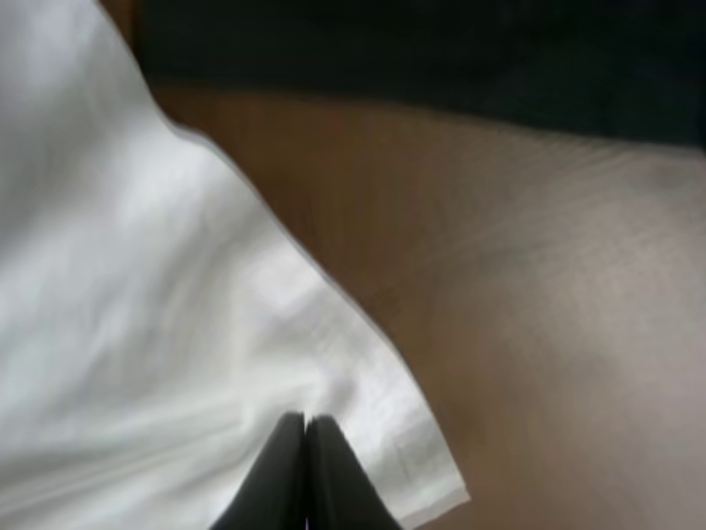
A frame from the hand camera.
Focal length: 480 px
Input: Find the real distance, not the image one, between point (x=240, y=233) and point (x=458, y=183).
Output: 7.7 cm
Input: Between point (x=349, y=268) and point (x=8, y=214), how far is it?
Output: 12.2 cm
Input: I want to know how far point (x=458, y=183) is from the camera.
Output: 16.8 cm
Input: From this vantage point, how far off is point (x=8, y=214)?
Output: 15.5 cm
Input: How far is point (x=65, y=30) to point (x=237, y=96)?
Output: 5.6 cm
Input: What's the distance from my viewpoint to point (x=65, y=30)?
Output: 13.7 cm
